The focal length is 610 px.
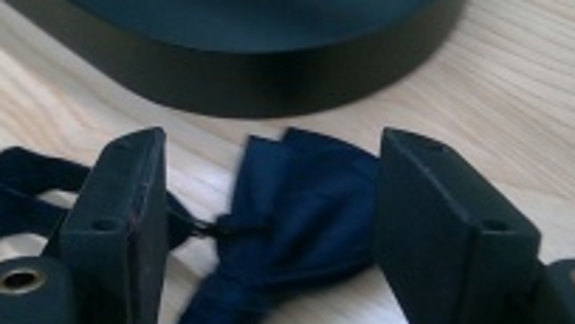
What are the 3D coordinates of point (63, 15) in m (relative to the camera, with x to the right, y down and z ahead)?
(-0.070, -0.046, 0.184)

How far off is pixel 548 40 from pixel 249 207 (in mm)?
118

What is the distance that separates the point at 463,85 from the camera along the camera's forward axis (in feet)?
0.644

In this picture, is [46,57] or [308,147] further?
[46,57]

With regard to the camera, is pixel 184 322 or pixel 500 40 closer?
pixel 184 322

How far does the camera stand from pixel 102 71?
19.7 cm

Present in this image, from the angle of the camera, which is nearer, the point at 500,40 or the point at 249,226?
the point at 249,226

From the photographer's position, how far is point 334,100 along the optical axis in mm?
186

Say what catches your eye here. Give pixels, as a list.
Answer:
- bow tie (288, 215)

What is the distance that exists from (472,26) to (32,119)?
5.79 inches

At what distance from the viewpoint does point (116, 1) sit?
215 millimetres

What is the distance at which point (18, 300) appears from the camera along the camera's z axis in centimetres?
6.4

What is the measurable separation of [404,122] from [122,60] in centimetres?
8.7

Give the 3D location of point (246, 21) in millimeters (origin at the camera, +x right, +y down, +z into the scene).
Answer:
(-14, -48, 210)

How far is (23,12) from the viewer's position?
0.687 feet

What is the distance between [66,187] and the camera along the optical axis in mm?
172

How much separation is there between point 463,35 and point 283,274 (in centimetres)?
11.0

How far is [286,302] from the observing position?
0.512 ft
